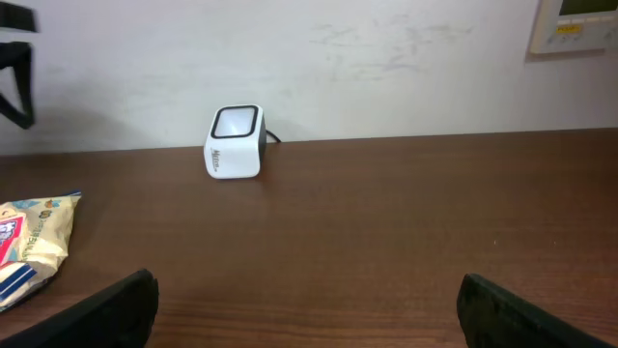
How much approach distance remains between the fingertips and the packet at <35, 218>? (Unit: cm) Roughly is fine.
25 centimeters
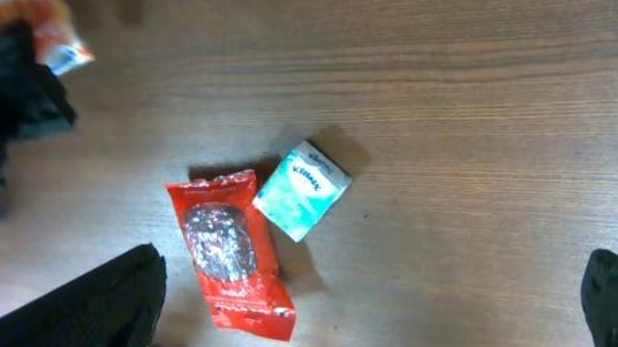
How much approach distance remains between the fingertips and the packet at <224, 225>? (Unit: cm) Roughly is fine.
24 centimeters
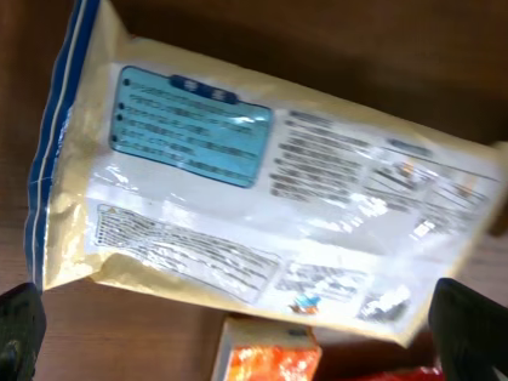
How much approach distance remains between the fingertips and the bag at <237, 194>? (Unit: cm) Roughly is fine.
7 centimeters
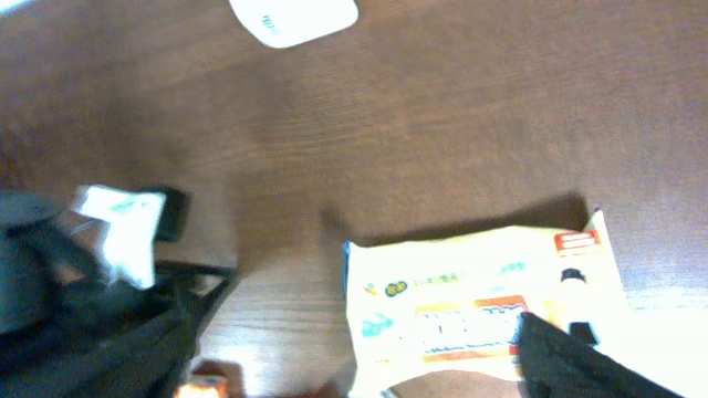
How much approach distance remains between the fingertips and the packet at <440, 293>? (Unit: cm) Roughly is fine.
17 centimeters
